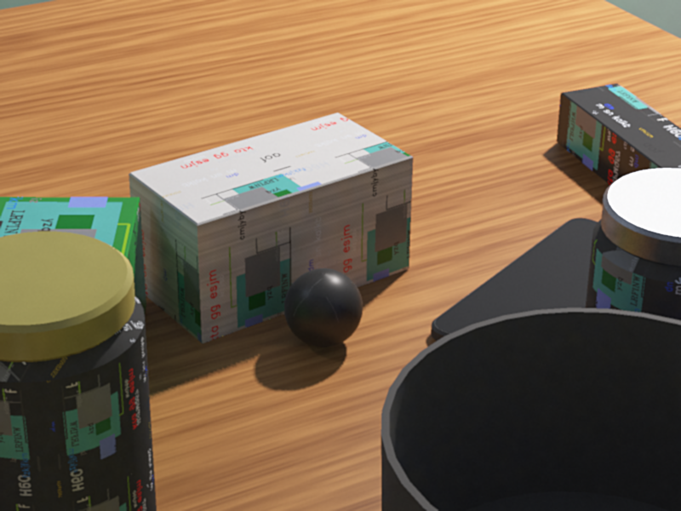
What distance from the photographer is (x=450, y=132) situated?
3.322ft

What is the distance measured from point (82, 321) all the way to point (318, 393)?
0.236 m

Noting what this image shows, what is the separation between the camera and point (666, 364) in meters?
0.639

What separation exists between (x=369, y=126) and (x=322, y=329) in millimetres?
284

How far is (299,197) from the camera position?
2.576ft

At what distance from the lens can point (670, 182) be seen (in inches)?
27.31

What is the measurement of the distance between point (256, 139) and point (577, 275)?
0.618ft

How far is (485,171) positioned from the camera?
963 millimetres

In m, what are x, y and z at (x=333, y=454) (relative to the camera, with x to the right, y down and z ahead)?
(-0.003, 0.091, 0.708)

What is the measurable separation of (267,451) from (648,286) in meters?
0.188

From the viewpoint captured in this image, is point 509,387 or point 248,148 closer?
point 509,387

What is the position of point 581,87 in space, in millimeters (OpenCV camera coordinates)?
(168, -117, 1079)

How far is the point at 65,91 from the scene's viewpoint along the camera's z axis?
3.494 feet

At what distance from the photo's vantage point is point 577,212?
0.916 metres

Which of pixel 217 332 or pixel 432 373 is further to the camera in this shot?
pixel 217 332

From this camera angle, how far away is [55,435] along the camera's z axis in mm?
544

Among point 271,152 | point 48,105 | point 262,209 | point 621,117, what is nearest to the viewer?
point 262,209
